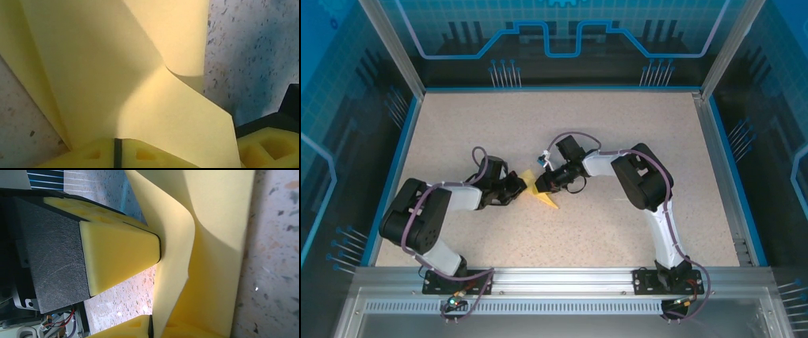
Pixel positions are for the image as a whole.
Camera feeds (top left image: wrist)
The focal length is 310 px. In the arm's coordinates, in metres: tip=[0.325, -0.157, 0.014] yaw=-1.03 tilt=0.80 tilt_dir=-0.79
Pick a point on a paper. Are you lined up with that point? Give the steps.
Paper: at (99, 35)
Spot straight below the gripper: (107, 149)
Error right in the picture: about -0.006 m
Error up in the picture: about 0.039 m
Picture right, in the arm's axes = (cos(yaw), sin(yaw)) = (cos(-1.03), sin(-1.03)) = (0.515, -0.857)
Picture up, in the arm's axes = (-sin(yaw), cos(yaw)) = (0.857, 0.515)
Move = error right * picture right + error up * picture up = -0.006 * (0.515, -0.857) + 0.039 * (0.857, 0.515) = (0.030, 0.025) m
Goal = tip + move = (0.325, -0.157) + (0.030, 0.025) = (0.355, -0.132) m
Distance to move = sqrt(0.030^2 + 0.025^2) = 0.039 m
Lined up (within 0.02 m)? 0.039 >= 0.02, so no
